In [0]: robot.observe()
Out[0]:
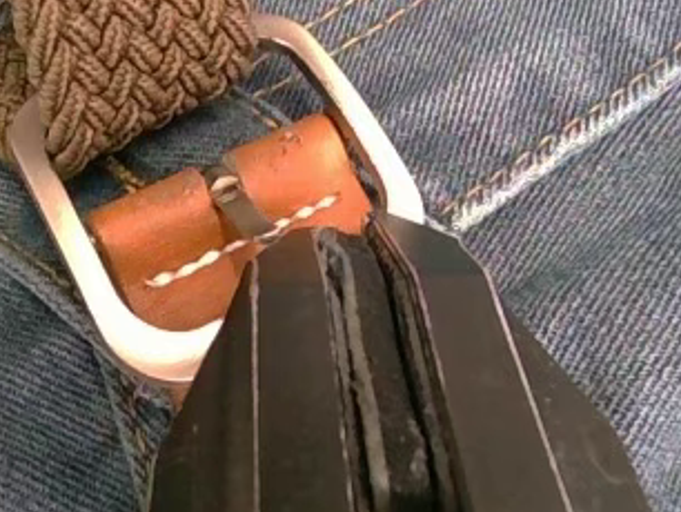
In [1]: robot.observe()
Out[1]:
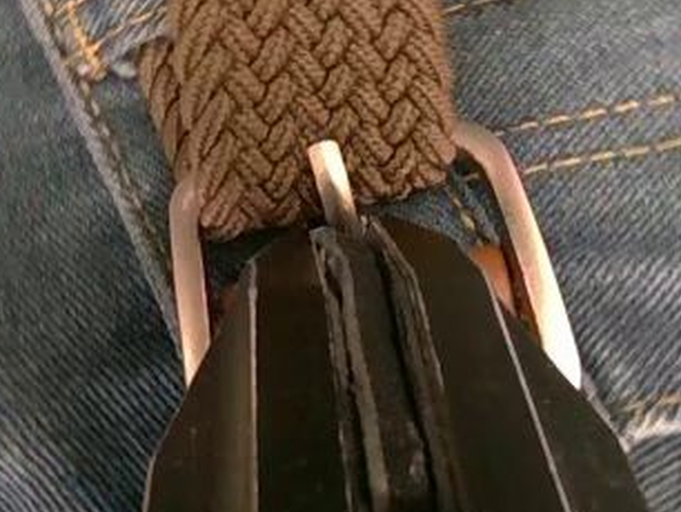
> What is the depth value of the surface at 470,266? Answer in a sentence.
The depth at the surface at 470,266 is 0.086 meters.
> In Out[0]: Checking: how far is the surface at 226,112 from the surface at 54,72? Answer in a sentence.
The real-world distance between the surface at 226,112 and the surface at 54,72 is approximately 0.027 meters.
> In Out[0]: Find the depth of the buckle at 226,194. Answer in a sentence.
From where the picture was taken, the buckle at 226,194 is about 0.105 meters away.
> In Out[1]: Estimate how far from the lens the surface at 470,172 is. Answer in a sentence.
The surface at 470,172 has a depth from the camera of 0.106 meters.
